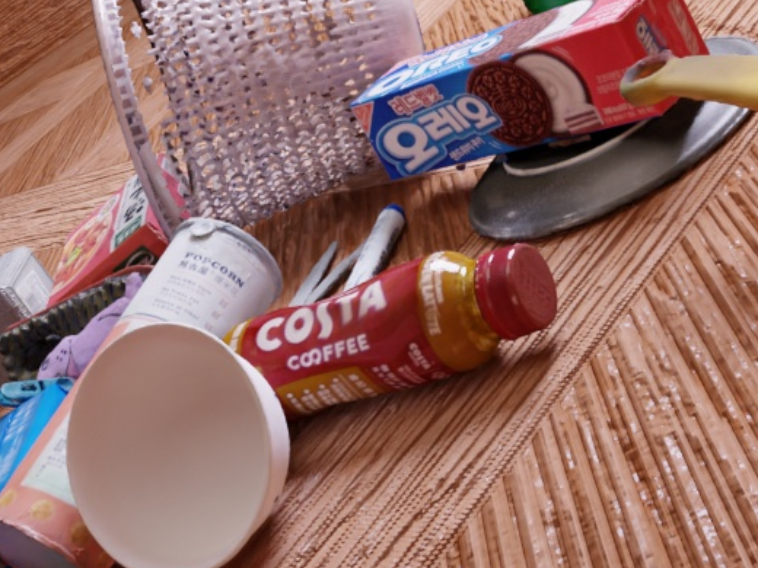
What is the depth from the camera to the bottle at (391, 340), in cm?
64.0
